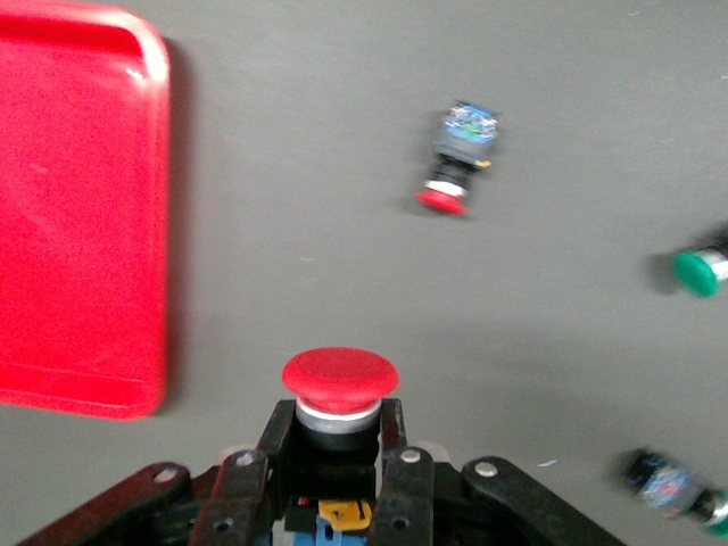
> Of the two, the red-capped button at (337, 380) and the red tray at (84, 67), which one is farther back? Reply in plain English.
Checking the red-capped button at (337, 380) against the red tray at (84, 67), the farther from the camera turns out to be the red tray.
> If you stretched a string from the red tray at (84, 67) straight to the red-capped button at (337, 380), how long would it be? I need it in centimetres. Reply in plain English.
The estimated distance from the red-capped button at (337, 380) to the red tray at (84, 67) is 37.1 centimetres.
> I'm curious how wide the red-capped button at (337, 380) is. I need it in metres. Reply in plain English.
The red-capped button at (337, 380) measures 0.038 metres across.
